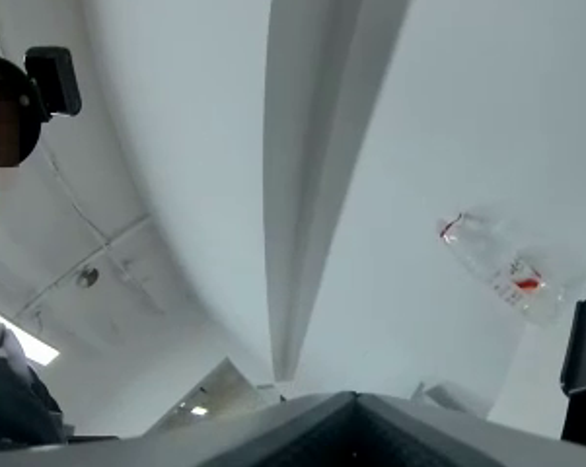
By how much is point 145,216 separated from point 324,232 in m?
1.797

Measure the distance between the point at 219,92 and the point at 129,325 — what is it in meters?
2.792

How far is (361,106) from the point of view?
59.0 cm

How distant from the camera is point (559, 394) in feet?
0.910

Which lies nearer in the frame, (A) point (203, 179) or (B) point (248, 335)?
(A) point (203, 179)

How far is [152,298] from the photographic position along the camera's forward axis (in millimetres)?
2776

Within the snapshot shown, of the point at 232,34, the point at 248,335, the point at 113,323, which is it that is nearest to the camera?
the point at 232,34

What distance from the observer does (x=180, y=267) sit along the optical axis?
2523mm

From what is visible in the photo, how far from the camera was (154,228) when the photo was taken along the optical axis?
7.672 feet

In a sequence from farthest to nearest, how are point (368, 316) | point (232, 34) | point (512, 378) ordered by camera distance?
point (368, 316)
point (232, 34)
point (512, 378)

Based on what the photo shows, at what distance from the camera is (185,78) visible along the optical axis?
762mm

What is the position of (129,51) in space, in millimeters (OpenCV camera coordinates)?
(-621, -663, 971)

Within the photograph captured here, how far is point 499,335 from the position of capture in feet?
2.017

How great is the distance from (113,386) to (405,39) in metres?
3.555

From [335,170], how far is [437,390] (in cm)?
92.1

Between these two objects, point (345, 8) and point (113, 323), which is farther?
point (113, 323)

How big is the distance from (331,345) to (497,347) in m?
0.906

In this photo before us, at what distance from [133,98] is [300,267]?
1.014 m

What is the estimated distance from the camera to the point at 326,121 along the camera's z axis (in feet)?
2.244

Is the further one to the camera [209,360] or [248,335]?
[209,360]

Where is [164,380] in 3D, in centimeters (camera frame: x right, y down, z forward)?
(-134.5, 144.7, 275.7)

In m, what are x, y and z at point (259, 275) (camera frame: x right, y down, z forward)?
(-0.129, 0.159, 1.137)

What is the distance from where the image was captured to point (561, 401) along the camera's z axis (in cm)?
26.3
